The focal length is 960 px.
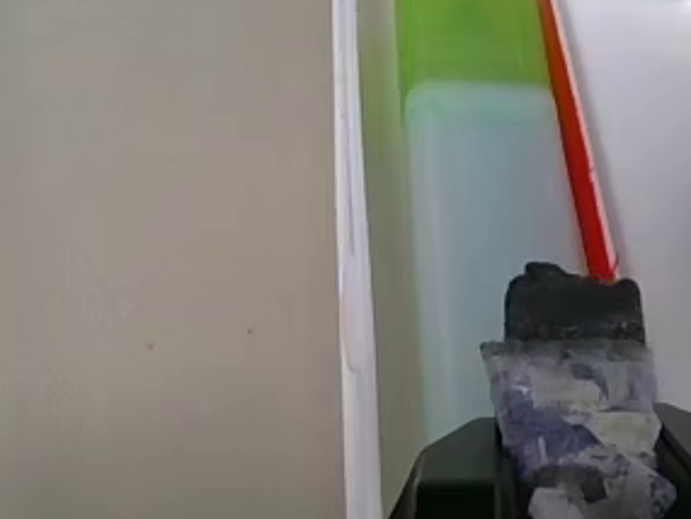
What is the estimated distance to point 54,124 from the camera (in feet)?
0.590

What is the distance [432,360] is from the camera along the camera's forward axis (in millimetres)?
135

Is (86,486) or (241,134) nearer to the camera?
(86,486)

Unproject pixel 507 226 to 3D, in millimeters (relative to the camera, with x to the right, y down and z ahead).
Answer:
(24, -5, 140)

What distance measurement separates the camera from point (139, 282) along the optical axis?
0.158m

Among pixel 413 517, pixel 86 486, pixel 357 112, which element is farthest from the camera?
pixel 357 112

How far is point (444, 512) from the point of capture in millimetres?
72

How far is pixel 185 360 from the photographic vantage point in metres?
0.149

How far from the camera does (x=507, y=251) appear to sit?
13.8cm

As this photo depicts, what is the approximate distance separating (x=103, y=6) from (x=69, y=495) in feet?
0.343

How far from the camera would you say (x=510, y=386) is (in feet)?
0.281

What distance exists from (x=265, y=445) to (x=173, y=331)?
0.081 feet

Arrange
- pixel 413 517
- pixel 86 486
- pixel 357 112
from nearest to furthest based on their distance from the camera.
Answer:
1. pixel 413 517
2. pixel 86 486
3. pixel 357 112

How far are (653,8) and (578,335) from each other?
0.130 m

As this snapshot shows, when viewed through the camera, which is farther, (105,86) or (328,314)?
(105,86)

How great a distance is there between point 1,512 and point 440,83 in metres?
0.091

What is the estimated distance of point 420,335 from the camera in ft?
0.460

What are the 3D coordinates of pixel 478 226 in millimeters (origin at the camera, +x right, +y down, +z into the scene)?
(20, -5, 141)

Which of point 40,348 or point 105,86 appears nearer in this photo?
point 40,348

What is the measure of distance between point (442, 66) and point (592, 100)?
3.8 cm

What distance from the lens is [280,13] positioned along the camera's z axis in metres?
0.201

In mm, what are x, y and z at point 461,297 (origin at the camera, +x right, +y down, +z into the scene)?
(17, 5, 135)

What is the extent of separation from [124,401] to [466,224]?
2.21 inches
